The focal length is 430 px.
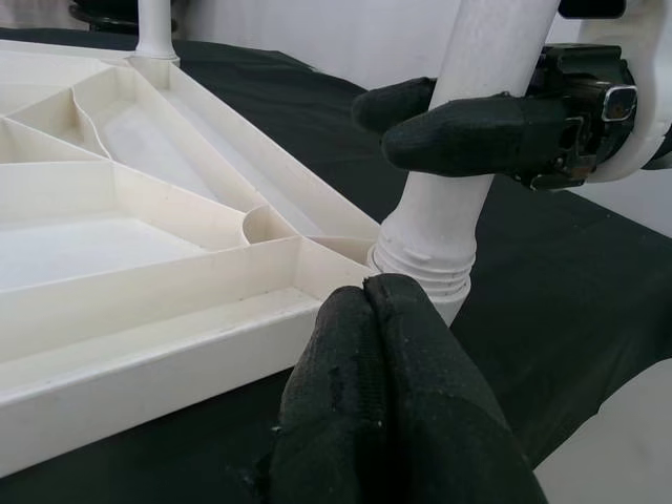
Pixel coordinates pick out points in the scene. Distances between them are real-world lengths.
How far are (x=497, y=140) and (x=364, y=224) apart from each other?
0.365 feet

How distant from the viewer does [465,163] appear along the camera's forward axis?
158 millimetres

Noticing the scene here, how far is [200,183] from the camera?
1.052ft

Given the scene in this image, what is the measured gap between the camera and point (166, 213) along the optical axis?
0.861 ft

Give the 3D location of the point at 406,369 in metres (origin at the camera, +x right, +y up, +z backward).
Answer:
(0.011, -0.017, -0.065)

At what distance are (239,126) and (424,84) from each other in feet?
0.713

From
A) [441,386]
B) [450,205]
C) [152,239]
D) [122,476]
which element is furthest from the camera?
[152,239]

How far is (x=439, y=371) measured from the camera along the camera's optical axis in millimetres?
64

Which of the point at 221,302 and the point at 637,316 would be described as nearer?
the point at 221,302

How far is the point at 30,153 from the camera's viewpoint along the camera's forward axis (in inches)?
11.05

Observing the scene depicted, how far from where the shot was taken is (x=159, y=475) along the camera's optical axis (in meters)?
0.145

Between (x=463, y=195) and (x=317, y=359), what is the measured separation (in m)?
0.140

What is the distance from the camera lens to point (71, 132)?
0.333m

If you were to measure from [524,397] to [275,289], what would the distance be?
0.142 m

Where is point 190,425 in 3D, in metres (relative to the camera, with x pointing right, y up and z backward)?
(-0.054, -0.066, -0.162)

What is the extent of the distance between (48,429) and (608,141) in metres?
0.232

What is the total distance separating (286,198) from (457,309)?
153mm

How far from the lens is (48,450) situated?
0.473 ft

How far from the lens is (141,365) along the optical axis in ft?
0.496

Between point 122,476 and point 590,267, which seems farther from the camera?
point 590,267

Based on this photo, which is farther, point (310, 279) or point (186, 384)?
point (310, 279)

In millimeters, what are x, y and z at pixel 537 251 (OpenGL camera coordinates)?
(173, 3, -356)

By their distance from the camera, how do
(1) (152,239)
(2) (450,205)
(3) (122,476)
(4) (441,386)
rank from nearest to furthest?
(4) (441,386)
(3) (122,476)
(2) (450,205)
(1) (152,239)
